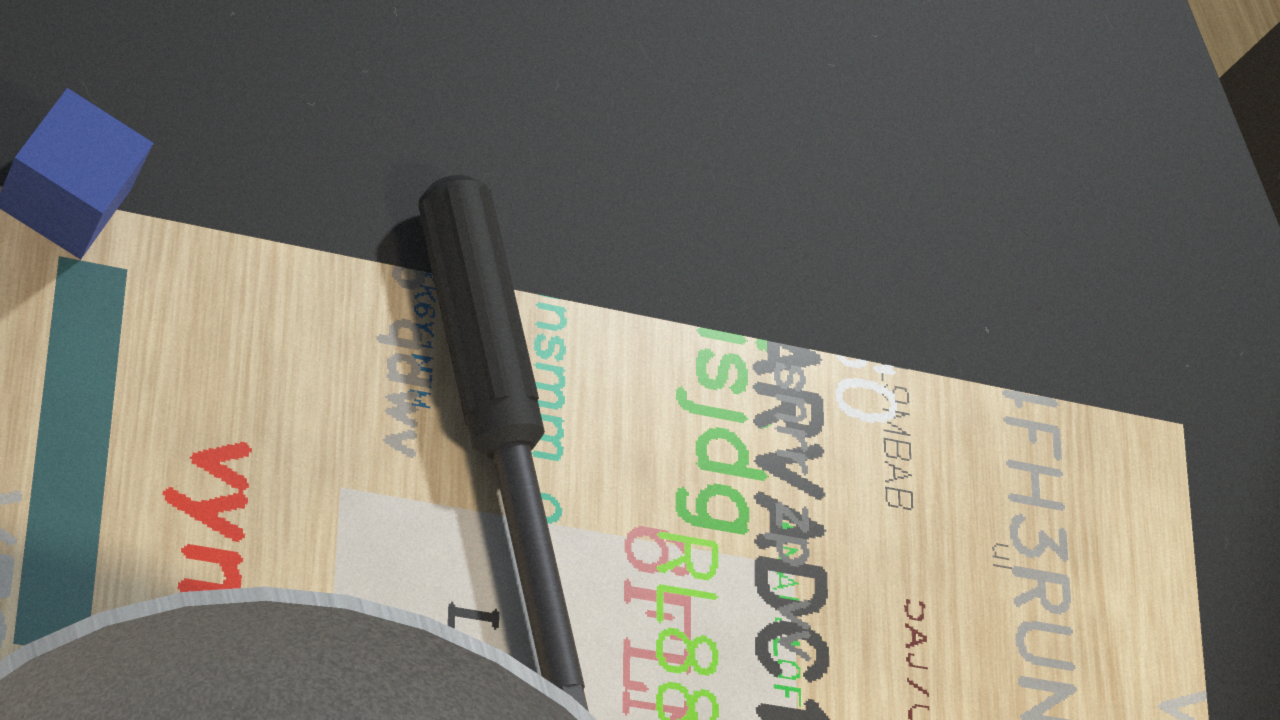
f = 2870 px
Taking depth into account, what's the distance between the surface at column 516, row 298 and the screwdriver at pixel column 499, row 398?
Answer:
~4.3 cm
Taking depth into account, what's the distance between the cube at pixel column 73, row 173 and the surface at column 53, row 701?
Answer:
~13.9 cm
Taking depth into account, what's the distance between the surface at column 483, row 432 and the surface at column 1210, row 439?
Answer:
~21.7 cm
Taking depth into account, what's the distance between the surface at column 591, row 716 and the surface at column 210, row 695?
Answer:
~7.9 cm
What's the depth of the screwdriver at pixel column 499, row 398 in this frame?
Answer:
67.6 cm, roughly.
